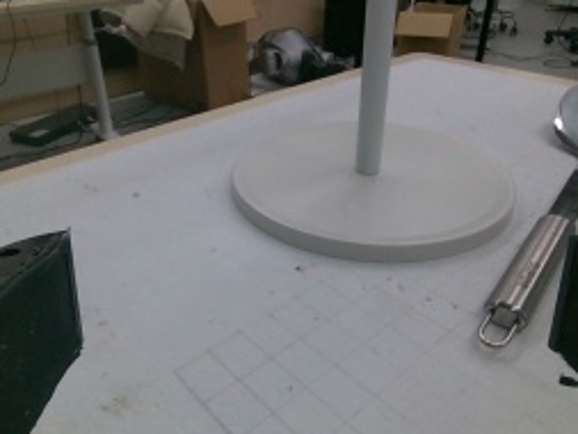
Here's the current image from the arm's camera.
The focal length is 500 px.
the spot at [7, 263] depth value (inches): 3
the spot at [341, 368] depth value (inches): 9
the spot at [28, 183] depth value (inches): 16
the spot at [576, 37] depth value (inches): 139
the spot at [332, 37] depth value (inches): 127
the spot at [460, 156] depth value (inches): 16
